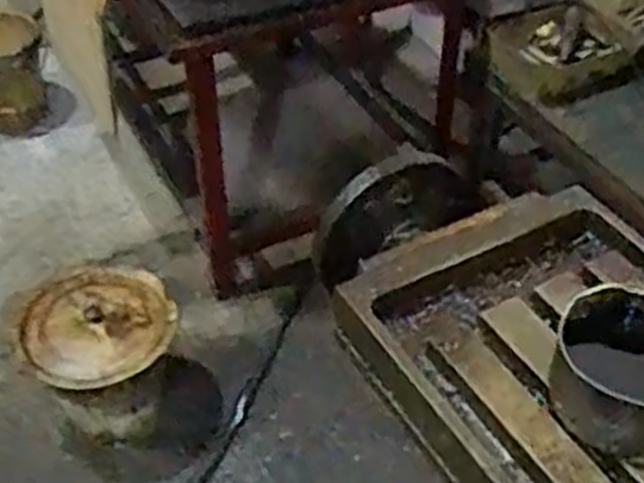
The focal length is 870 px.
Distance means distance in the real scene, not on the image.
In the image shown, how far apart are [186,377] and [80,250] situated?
1.520 feet

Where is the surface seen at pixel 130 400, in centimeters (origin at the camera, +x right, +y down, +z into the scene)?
(-33.3, 27.6, 152.7)

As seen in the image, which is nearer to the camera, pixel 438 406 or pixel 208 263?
pixel 438 406

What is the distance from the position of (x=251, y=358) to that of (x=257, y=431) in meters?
0.184

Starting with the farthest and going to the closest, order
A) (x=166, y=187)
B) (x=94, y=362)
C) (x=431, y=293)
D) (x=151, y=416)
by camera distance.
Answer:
(x=166, y=187) → (x=151, y=416) → (x=94, y=362) → (x=431, y=293)

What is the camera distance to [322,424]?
1597 mm

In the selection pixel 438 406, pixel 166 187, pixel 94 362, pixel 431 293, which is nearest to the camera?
pixel 438 406

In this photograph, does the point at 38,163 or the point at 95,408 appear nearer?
the point at 95,408

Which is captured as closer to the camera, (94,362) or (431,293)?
(431,293)

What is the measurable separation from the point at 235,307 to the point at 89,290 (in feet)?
1.340

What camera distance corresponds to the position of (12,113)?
2259 millimetres

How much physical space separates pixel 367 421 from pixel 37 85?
4.173ft

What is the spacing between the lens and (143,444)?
1560 millimetres

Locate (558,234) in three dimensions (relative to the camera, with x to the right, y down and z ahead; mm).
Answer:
(196, -5, 716)

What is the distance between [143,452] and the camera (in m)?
1.555

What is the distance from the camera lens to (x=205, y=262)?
196.0 cm

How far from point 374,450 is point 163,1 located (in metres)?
0.875

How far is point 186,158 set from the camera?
2041 millimetres

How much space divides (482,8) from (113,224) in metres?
1.079

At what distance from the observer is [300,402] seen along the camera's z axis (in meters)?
1.646

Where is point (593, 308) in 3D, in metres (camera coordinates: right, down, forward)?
(0.181, 0.045, 0.578)

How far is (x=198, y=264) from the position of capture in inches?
77.22

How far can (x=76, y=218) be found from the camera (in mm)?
2086
